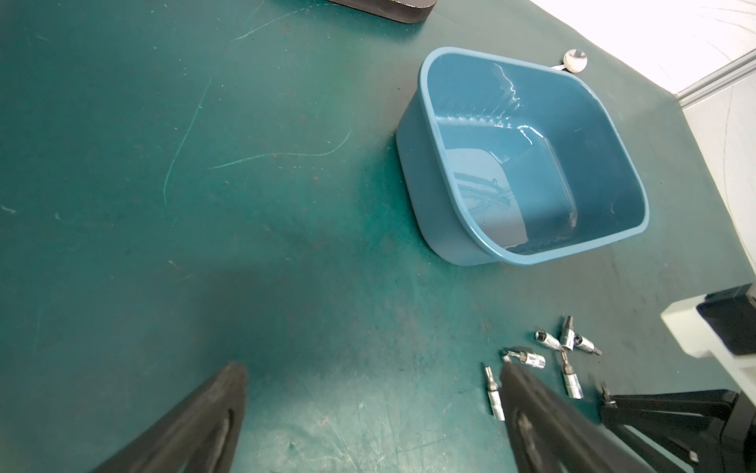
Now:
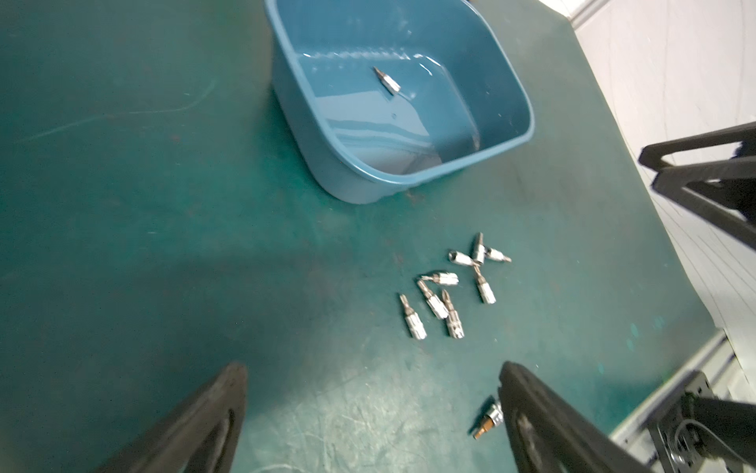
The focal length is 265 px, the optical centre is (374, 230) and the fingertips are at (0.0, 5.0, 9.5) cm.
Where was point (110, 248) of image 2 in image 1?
[257, 267]
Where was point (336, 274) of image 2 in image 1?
[428, 329]
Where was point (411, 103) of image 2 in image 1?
[502, 166]
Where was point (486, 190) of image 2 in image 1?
[578, 271]
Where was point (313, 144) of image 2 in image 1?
[430, 198]
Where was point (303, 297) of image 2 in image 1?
[397, 346]
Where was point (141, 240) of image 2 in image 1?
[280, 264]
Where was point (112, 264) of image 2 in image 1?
[256, 281]
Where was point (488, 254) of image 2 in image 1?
[577, 342]
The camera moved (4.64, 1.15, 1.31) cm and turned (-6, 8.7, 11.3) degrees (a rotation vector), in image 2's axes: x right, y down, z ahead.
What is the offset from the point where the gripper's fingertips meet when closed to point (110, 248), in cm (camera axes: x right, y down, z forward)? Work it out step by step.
Same point in image 1: (257, 267)
Lens distortion: small
Corrected for the turn = (257, 267) rotated by (6, -8.7, -11.3) degrees = (215, 269)
Disparity in x = 215 - 110 = 105 px
Pixels from centre = 215 - 374 = -159 px
Depth = (focal length * move right - pixels from centre * move ahead) / disparity = (265 * 4.64 - (-159) * 1.31) / 105 = (1229.6 - (-208.29)) / 105 = 1437.89 / 105 = 13.7 cm
Right of the camera = (x - centre x) * depth / focal length = (110 - 374) * 13.7 / 265 = -13.6 cm
Down from the camera = (y - centre y) * depth / focal length = (248 - 230) * 13.7 / 265 = 0.9 cm
From the fingertips = (right, down, depth) - fingertips = (-13.6, 0.9, 13.7) - (0.0, 5.0, 9.5) = (-13.6, -4.1, 4.2) cm
Would closing now pinch that exact spot? no
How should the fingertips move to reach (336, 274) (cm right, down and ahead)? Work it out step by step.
Same point in image 1: (428, 329)
Lens distortion: small
Corrected for the turn = (428, 329) rotated by (6, -8.7, -11.3) degrees = (401, 289)
Disparity in x = 401 - 336 = 65 px
Pixels from centre = 401 - 374 = 27 px
Depth = (focal length * move right - pixels from centre * move ahead) / disparity = (265 * 4.64 - 27 * 1.31) / 65 = (1229.6 - 35.37) / 65 = 1194.23 / 65 = 18.4 cm
Right of the camera: about -2.6 cm
Down from the camera: about 2.8 cm
From the fingertips = (right, down, depth) - fingertips = (-2.6, 2.8, 18.4) - (0.0, 5.0, 9.5) = (-2.6, -2.2, 8.9) cm
Would closing now pinch that exact spot? no
